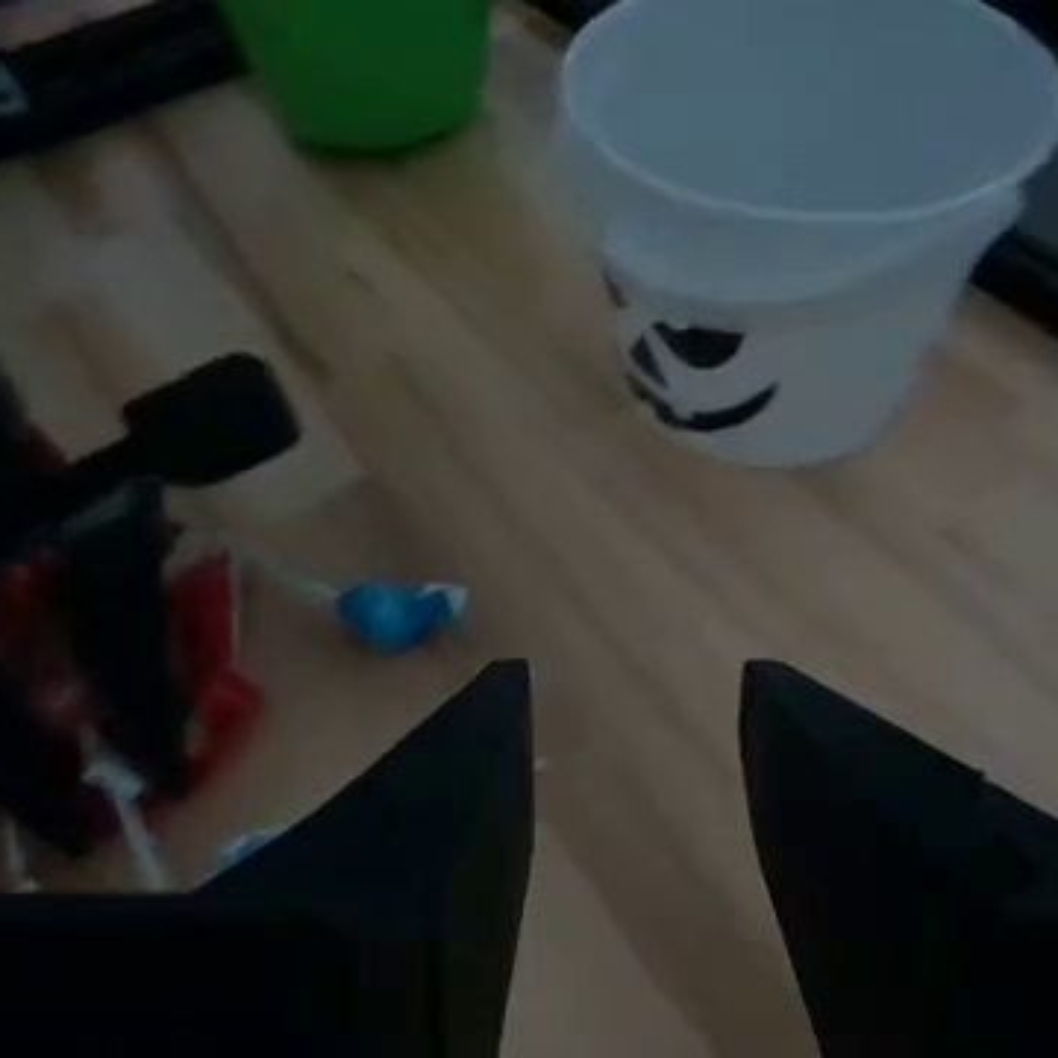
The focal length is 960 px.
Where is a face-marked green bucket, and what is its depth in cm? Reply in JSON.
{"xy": [365, 63], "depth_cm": 42.3}
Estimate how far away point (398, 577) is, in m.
0.32
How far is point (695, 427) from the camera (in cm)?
33.7
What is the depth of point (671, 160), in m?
0.34
